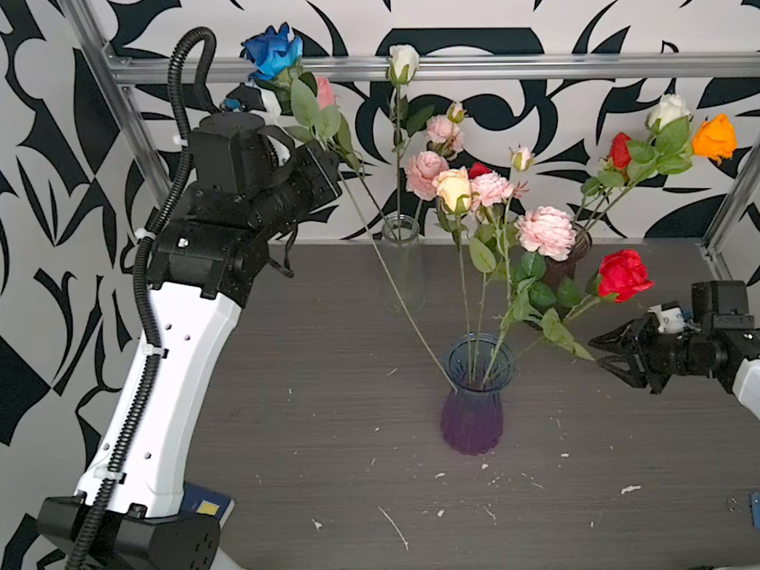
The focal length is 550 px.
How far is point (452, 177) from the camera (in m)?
0.698
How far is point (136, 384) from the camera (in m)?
0.433
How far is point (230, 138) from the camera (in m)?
0.468
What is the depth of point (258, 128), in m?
0.491
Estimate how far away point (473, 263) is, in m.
0.779
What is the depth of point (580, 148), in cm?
111.5
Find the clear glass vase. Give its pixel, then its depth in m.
(402, 258), 1.047 m
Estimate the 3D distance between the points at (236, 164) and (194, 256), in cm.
9.0
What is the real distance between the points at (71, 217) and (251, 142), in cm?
57.3
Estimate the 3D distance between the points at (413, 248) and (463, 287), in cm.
28.5
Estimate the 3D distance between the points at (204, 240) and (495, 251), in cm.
41.0
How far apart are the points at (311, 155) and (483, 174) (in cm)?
24.7
